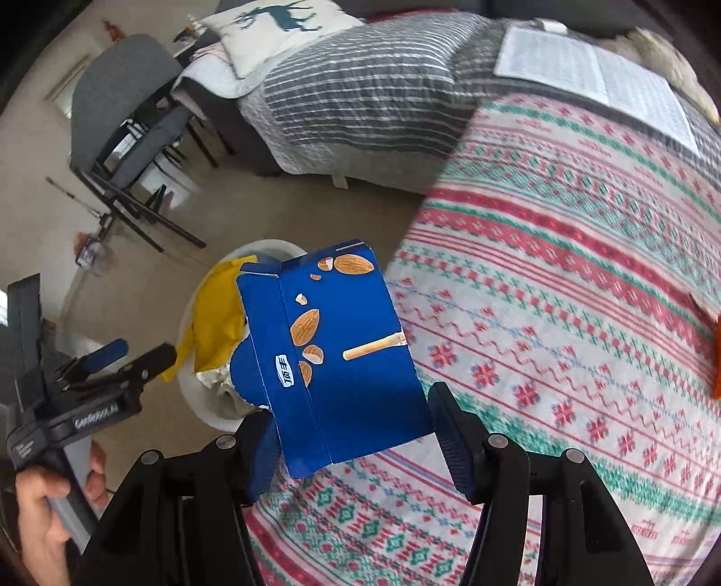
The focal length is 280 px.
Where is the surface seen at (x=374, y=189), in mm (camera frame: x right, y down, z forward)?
(31, -331, 666)

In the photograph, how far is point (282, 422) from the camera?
0.311 ft

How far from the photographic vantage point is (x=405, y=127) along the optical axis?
38.9 centimetres

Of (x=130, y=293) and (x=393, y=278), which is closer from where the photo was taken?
(x=393, y=278)

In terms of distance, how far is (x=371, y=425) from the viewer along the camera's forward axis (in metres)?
0.10

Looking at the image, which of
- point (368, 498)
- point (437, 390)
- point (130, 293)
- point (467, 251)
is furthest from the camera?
point (130, 293)

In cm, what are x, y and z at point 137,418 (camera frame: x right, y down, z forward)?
(-78.3, 34.9, 68.1)

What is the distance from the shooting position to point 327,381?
0.10 meters

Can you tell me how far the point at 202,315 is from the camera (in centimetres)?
24.0

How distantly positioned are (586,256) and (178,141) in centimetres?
103.8

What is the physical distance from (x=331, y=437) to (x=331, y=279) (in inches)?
2.42

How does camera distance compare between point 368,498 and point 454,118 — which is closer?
point 368,498

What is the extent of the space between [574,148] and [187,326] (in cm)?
44.8

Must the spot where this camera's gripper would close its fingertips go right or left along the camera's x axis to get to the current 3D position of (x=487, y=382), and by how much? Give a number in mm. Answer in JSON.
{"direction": "right", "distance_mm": 71}

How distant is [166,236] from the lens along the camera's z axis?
1.03 meters

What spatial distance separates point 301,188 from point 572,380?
0.84 m

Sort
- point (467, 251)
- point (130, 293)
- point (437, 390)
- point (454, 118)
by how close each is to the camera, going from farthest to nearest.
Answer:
1. point (130, 293)
2. point (454, 118)
3. point (467, 251)
4. point (437, 390)

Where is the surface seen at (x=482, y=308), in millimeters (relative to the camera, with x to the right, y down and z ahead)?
(75, -6, 163)

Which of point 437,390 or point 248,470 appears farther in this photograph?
point 437,390

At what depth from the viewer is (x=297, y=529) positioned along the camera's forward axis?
14.5cm

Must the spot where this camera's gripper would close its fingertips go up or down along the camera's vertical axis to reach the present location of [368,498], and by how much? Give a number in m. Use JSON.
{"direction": "down", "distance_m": 0.072}

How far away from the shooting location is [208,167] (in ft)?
3.86

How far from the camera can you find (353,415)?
0.324ft

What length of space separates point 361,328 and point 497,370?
93 mm

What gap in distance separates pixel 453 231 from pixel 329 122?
44.6 cm

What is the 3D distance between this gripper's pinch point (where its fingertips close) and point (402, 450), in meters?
0.05

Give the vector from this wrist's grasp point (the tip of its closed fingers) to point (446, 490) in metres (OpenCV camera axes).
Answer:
(0.046, 0.061, 0.001)
